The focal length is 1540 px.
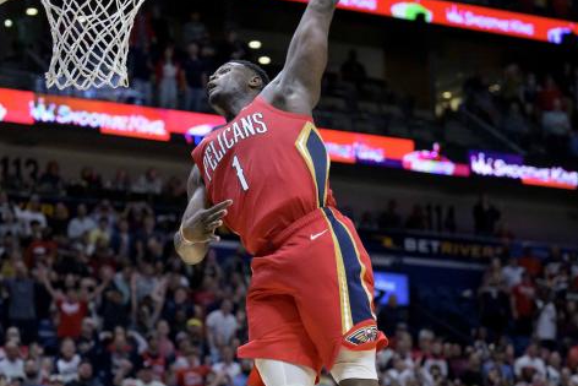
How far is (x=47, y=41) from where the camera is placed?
26.4 m

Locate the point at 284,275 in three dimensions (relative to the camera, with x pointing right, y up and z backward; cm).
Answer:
(-2, -31, -587)

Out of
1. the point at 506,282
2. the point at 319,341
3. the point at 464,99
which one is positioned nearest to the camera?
the point at 319,341

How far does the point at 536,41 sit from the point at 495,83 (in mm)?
2195

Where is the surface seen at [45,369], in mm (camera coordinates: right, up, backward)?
(-2912, -2112, -18329)

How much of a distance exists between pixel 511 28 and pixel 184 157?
300 inches

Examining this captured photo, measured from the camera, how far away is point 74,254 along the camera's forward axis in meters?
22.9

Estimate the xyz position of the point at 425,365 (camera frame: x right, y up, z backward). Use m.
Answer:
(1.98, -2.50, -22.34)

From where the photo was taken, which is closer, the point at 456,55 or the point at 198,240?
the point at 198,240

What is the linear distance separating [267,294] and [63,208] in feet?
63.6

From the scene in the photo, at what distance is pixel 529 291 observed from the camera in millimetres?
27501

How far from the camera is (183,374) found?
19722 millimetres

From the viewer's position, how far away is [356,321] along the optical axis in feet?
19.1

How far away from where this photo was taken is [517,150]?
3191cm

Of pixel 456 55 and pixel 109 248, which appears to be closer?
pixel 109 248

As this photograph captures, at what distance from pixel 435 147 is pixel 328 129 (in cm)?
252

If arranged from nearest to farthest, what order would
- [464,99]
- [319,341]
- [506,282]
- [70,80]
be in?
[319,341] < [70,80] < [506,282] < [464,99]

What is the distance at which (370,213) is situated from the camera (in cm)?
3243

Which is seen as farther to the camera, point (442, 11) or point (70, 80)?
point (442, 11)

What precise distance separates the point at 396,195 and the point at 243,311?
11.9 m

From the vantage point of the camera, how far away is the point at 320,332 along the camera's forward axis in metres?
5.83

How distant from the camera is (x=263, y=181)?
5974 millimetres

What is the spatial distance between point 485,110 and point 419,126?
103 inches
